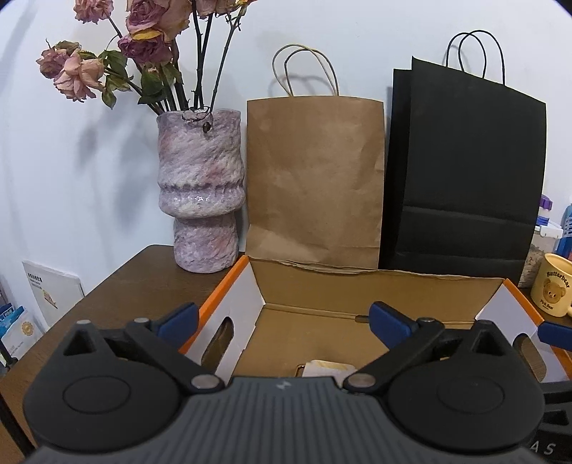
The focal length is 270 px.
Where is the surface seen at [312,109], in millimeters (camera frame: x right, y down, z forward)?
(40, -182, 344)

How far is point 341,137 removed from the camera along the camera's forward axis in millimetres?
346

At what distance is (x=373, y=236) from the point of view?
376 millimetres

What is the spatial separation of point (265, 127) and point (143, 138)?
0.867ft

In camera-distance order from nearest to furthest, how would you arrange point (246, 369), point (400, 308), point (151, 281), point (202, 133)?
point (246, 369) → point (400, 308) → point (202, 133) → point (151, 281)

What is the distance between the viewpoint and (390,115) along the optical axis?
1.218ft

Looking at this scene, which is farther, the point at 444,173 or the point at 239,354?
the point at 444,173

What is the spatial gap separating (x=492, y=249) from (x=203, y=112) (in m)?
0.451

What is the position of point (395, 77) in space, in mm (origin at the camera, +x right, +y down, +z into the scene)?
(167, -241, 323)

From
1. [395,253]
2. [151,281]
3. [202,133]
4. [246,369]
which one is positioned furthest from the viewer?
[151,281]

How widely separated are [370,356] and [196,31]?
41.1cm

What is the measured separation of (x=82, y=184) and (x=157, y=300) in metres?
0.428

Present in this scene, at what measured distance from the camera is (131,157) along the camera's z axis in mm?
465

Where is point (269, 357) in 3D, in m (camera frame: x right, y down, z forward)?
(-0.015, 0.119, 0.247)

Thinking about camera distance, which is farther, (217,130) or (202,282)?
(202,282)

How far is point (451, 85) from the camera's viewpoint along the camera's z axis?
255mm

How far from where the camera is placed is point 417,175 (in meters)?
0.303

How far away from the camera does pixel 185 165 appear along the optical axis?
1.059ft

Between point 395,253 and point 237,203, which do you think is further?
point 237,203

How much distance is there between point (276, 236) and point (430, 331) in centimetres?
33.6

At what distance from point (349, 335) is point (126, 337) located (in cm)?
24.7

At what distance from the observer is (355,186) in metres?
0.360

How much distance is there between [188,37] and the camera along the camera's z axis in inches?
14.13
